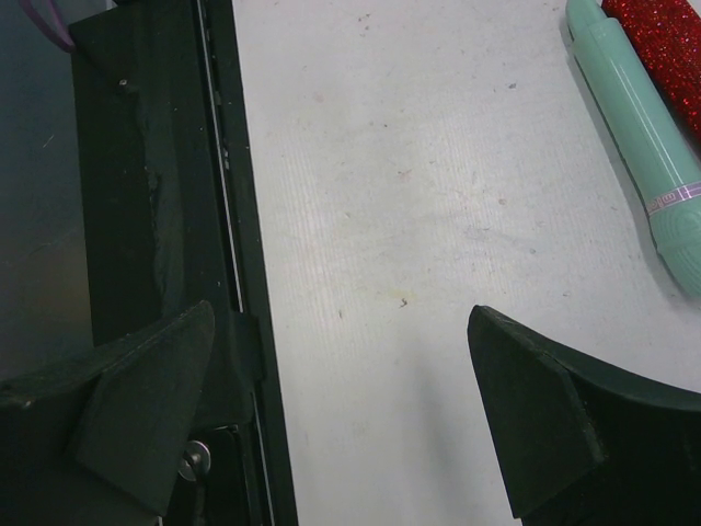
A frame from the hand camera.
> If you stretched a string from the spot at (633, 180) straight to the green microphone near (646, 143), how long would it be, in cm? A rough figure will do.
I'd say 3cm.
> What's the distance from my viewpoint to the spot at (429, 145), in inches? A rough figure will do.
About 13in from the camera.
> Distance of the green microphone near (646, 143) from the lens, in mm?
The green microphone near (646, 143) sits about 282mm away.
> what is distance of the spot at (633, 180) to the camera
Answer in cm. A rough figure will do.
I'd say 31cm.
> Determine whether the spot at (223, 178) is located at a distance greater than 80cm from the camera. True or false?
False.
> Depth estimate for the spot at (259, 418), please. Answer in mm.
Approximately 343mm.
